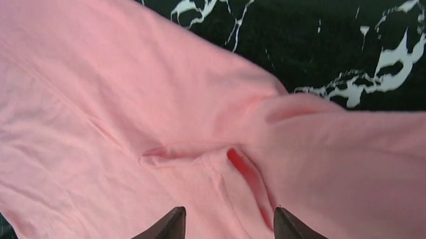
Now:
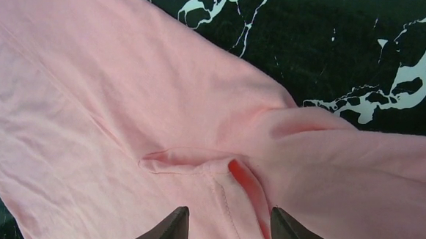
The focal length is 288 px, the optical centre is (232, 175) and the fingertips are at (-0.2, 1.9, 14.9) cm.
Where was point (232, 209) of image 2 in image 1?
[232, 197]
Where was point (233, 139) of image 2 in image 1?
[230, 129]
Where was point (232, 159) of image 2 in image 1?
[230, 148]
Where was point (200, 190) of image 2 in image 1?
[201, 181]
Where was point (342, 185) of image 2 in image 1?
[336, 164]
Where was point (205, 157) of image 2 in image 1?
[204, 149]
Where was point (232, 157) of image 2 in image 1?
[230, 146]
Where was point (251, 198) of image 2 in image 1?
[250, 184]
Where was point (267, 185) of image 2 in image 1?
[264, 171]
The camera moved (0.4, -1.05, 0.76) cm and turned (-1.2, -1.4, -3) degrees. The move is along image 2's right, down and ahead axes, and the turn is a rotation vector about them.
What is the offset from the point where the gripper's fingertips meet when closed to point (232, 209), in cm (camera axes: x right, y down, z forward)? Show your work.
Match in image 1: (232, 197)
Lens distortion: small
Corrected for the turn = (232, 197) rotated by (1.2, 1.4, 3) degrees = (238, 191)
Parallax in y = 191 - 209 = -18 px
Pixels from centre = 191 - 175 = 16 px
Depth = (focal length * move down - pixels from centre * move ahead) / parallax = (288 * (-1.05) - 16 * 0.76) / (-18) = (-302.4 - 12.16) / (-18) = -314.56 / (-18) = 17.5 cm
Right of the camera = (x - centre x) * depth / focal length = (232 - 232) * 17.5 / 288 = 0.0 cm
Down from the camera = (y - centre y) * depth / focal length = (209 - 175) * 17.5 / 288 = 2.1 cm
From the fingertips = (right, down, depth) - fingertips = (0.0, 2.1, 17.5) - (-0.2, 1.9, 14.9) = (0.2, 0.2, 2.6) cm
If I closed now, would that point be between the fingertips? no
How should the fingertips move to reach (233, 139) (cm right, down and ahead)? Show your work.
Match in image 1: (230, 129)
Lens distortion: small
Corrected for the turn = (230, 129) rotated by (1.2, 1.4, 3) degrees = (240, 123)
Parallax in y = 123 - 139 = -16 px
Pixels from centre = 123 - 175 = -52 px
Depth = (focal length * move down - pixels from centre * move ahead) / parallax = (288 * (-1.05) - (-52) * 0.76) / (-16) = (-302.4 - (-39.52)) / (-16) = -262.88 / (-16) = 16.4 cm
Right of the camera = (x - centre x) * depth / focal length = (233 - 232) * 16.4 / 288 = 0.1 cm
Down from the camera = (y - centre y) * depth / focal length = (139 - 175) * 16.4 / 288 = -2.0 cm
From the fingertips = (right, down, depth) - fingertips = (0.1, -2.0, 16.4) - (-0.2, 1.9, 14.9) = (0.3, -3.9, 1.5) cm
If I closed now, would that point be between the fingertips? no
